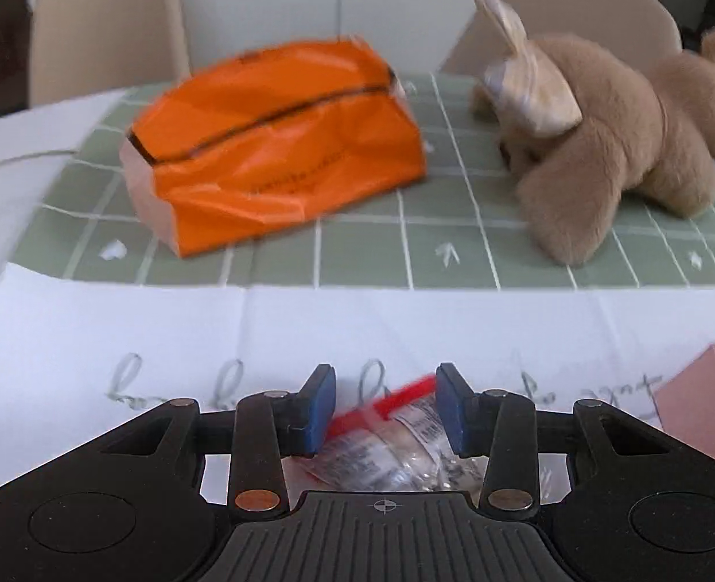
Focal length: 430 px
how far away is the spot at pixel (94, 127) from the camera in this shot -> 28.3 cm
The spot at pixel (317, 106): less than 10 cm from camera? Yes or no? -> no
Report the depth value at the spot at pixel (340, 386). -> 17.6 cm
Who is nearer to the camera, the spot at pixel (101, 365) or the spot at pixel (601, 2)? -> the spot at pixel (101, 365)
